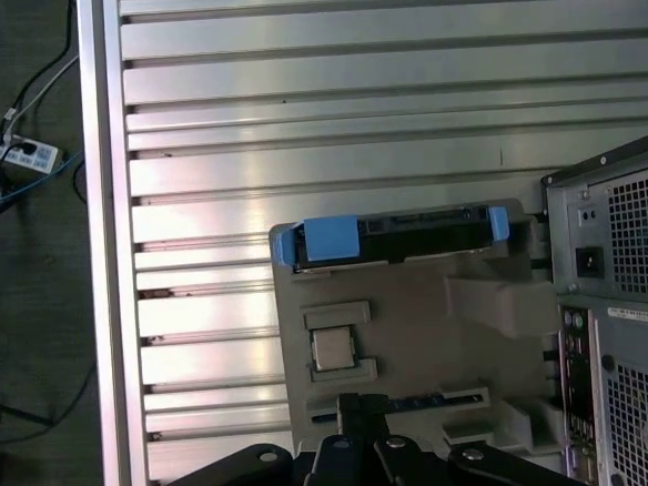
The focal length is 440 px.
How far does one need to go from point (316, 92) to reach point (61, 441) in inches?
49.49

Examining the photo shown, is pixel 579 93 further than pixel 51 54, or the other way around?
pixel 51 54

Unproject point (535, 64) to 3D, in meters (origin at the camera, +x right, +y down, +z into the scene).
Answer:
(0.189, -0.159, 0.386)

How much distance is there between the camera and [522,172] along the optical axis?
38.2cm

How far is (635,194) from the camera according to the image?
28.8 cm

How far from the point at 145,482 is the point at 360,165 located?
1.055ft

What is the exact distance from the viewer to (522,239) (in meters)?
0.344

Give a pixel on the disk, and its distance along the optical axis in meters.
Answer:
[424,228], 0.222 meters

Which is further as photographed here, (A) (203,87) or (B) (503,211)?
(A) (203,87)

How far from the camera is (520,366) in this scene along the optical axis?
1.205ft

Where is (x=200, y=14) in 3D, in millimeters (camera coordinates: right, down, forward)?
(-109, -201, 388)

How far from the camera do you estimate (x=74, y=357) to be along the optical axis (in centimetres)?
119.8

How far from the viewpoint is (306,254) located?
0.220 meters

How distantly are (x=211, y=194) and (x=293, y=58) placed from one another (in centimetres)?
13.9

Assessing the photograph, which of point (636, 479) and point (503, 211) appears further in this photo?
point (636, 479)

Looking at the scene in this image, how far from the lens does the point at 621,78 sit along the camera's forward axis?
0.387 m

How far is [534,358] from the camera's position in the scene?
1.207 ft

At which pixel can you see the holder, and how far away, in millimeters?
(424, 338), 366 millimeters

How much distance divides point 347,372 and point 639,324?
0.205m
